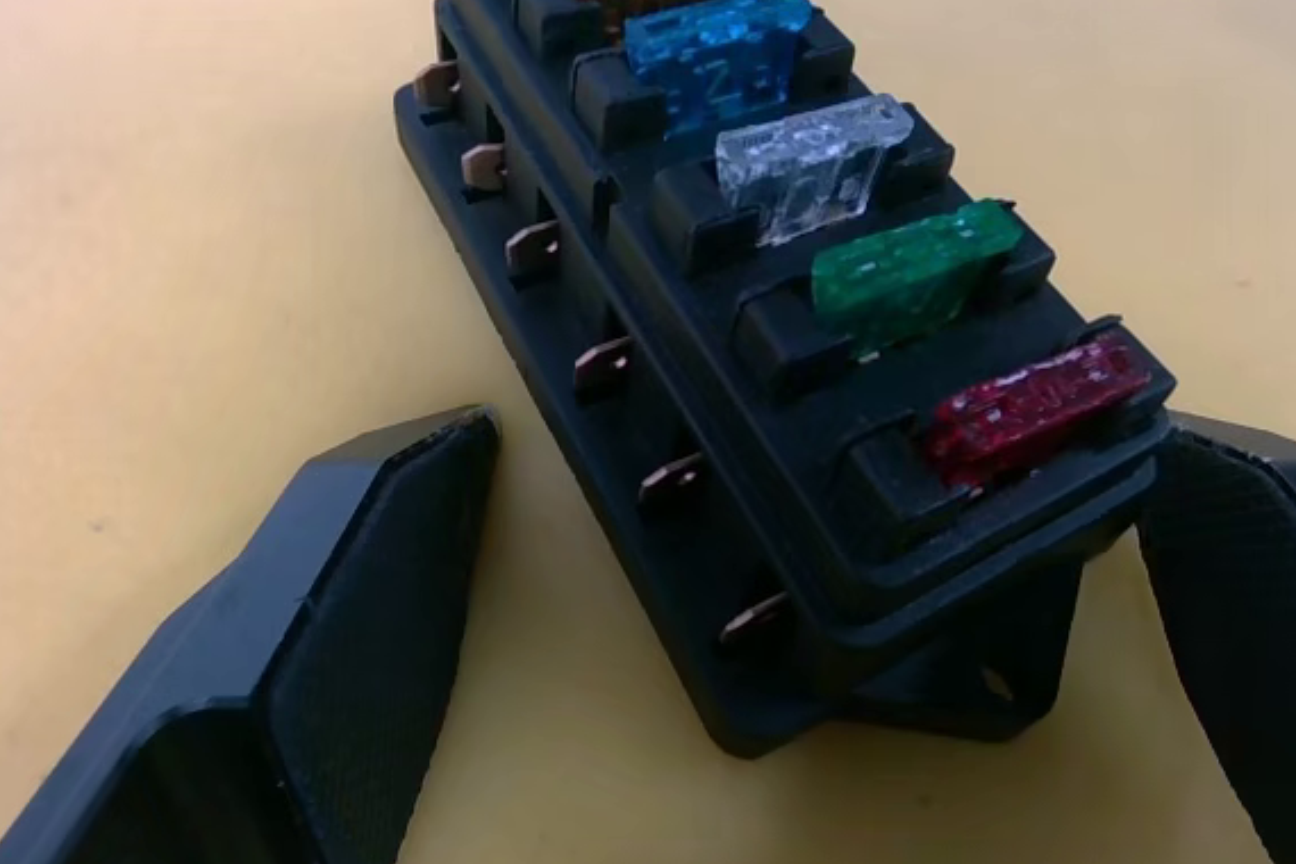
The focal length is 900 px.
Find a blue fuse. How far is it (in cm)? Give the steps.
Position in the image: (717, 53)
Endpoints: (711, 1), (739, 113)
Span in pixels = sqrt((739 - 711)**2 + (113 - 1)**2) = 115 px
Real span ~ 1.2 cm
Depth = focal length * real span / span in pixels = 900 * 1.2 / 115 = 9.4 cm
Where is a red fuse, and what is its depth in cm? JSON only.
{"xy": [1001, 428], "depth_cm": 7.1}
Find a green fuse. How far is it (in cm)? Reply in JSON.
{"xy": [885, 287], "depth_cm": 7.6}
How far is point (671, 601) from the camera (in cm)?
8.2
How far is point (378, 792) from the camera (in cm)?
6.8
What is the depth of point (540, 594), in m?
0.095
